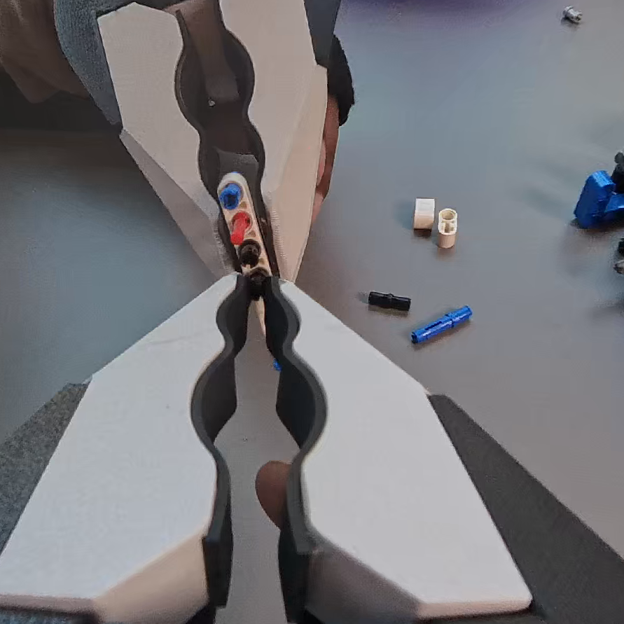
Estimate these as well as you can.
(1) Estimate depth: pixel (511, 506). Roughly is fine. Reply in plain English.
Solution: It's about 76 mm away.
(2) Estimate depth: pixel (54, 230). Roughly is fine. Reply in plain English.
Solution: It's about 271 mm away.
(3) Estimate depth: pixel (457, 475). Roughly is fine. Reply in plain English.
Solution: It's about 81 mm away.
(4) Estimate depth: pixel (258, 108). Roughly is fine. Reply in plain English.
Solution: It's about 162 mm away.
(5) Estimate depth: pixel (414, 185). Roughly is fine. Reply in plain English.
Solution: It's about 269 mm away.
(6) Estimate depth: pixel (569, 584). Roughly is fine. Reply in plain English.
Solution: It's about 67 mm away.
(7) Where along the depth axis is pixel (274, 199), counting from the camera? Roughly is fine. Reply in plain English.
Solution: It's 155 mm away.
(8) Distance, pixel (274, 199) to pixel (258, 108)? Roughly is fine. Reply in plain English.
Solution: I'd say 28 mm.
